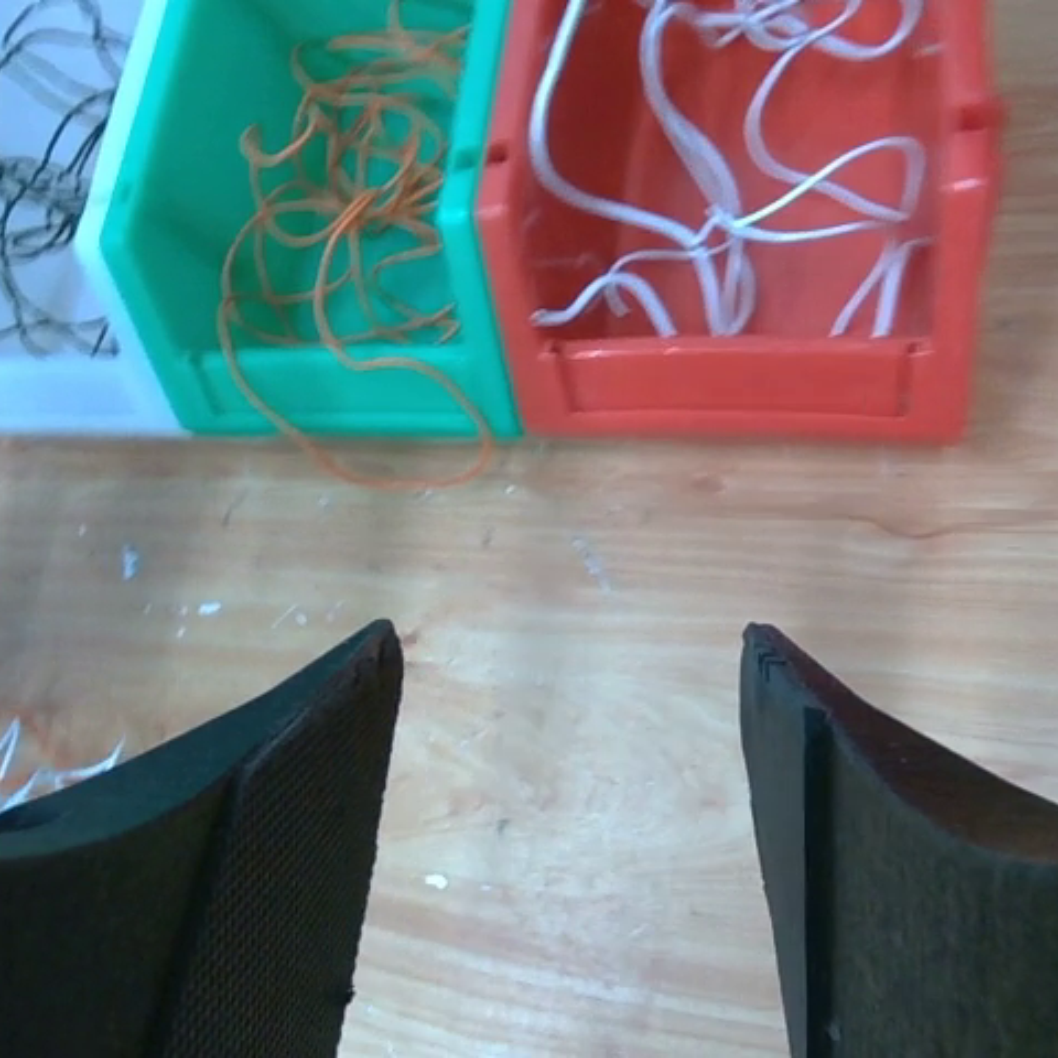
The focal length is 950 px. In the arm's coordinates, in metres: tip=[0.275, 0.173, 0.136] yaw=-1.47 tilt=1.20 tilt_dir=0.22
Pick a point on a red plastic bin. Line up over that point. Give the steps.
Red plastic bin: pixel (779, 380)
Spot straight below the gripper: (725, 727)
Gap right in the picture ≈ 0.024 m
Gap up in the picture ≈ 0.083 m
Picture right, in the arm's axes = (cos(yaw), sin(yaw)) = (cos(-1.47), sin(-1.47)) = (0.101, -0.995)
Picture up, in the arm's axes = (-sin(yaw), cos(yaw)) = (0.995, 0.101)
Move = gap right × picture right + gap up × picture up = 0.024 × (0.101, -0.995) + 0.083 × (0.995, 0.101) = (0.085, -0.015) m
New position = tip + move = (0.275, 0.173) + (0.085, -0.015) = (0.360, 0.158) m
Distance to move = √(0.085² + (-0.015)²) = 0.086 m
Lined up to begin with (within 0.02 m)? 0.086 ≥ 0.02, so no
